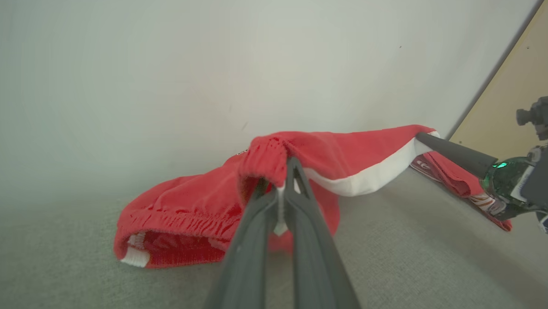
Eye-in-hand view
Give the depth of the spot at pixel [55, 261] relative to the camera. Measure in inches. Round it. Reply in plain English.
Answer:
The camera is separated from the spot at pixel [55, 261] by 7in.
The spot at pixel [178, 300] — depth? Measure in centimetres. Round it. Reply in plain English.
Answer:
Along the camera's viewing axis, the spot at pixel [178, 300] is 16cm out.
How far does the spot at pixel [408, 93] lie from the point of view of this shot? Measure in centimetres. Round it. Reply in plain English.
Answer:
The spot at pixel [408, 93] is at a depth of 66cm.
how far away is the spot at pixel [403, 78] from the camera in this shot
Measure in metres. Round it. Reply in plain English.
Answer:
The estimated depth of the spot at pixel [403, 78] from the camera is 0.60m.
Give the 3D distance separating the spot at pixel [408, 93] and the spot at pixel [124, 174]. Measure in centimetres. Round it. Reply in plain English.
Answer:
The Euclidean distance from the spot at pixel [408, 93] to the spot at pixel [124, 174] measures 74cm.
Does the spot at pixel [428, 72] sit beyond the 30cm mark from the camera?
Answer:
yes
